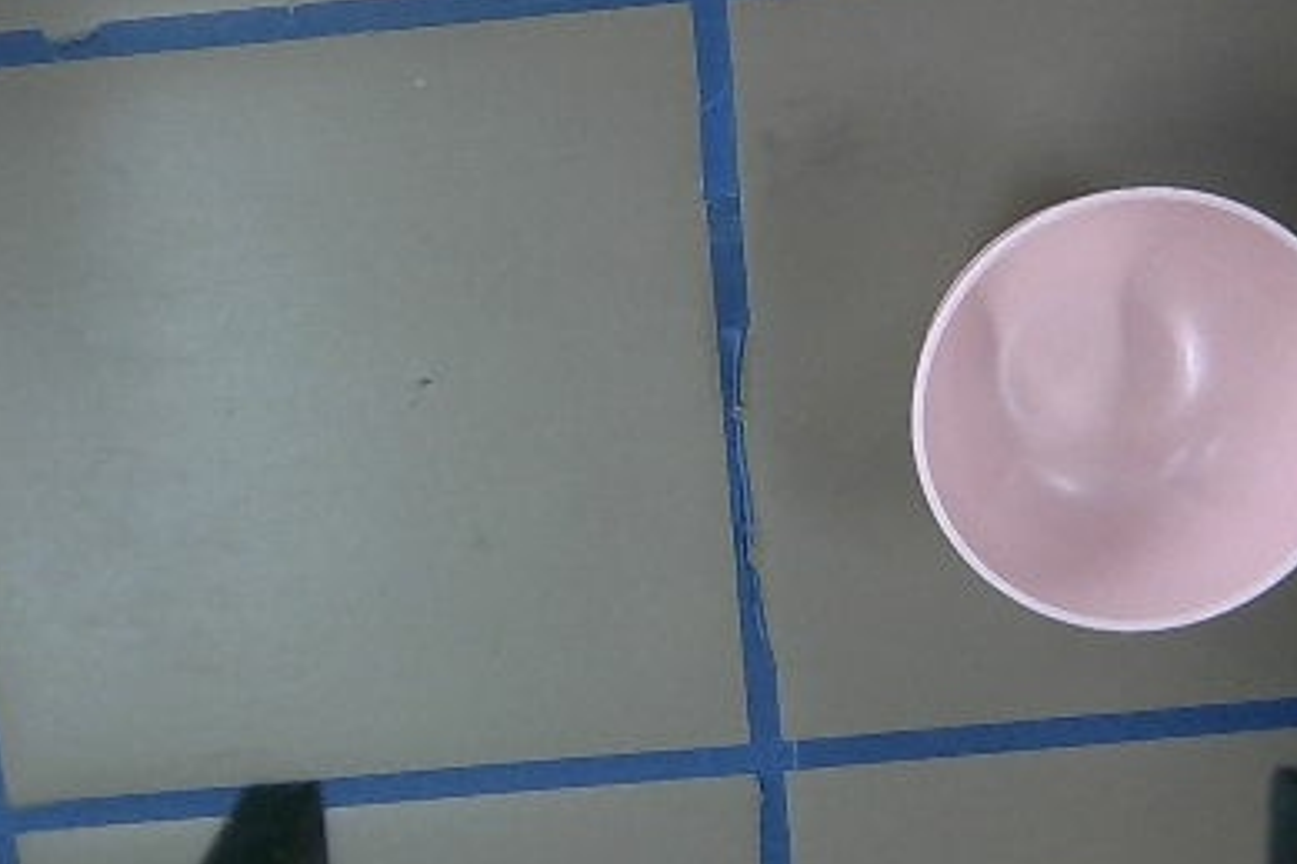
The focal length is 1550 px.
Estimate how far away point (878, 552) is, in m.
0.471
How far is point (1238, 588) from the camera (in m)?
0.414
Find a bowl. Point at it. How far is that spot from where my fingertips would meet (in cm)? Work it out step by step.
Where the fingertips would meet: at (789, 813), depth ~ 16.0 cm
Bowl: at (1145, 365), depth ~ 45.4 cm
Forward = object depth - fingertip depth = 45.4 - 16.0 = 29.4 cm
Right of the fingertips ~ 12.7 cm
Down from the fingertips ~ -2.6 cm
Distance = sqrt(forward**2 + right**2 + down**2) = sqrt(29.4**2 + 12.7**2 + (-2.6)**2) = 32.1 cm
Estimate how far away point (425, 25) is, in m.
0.440
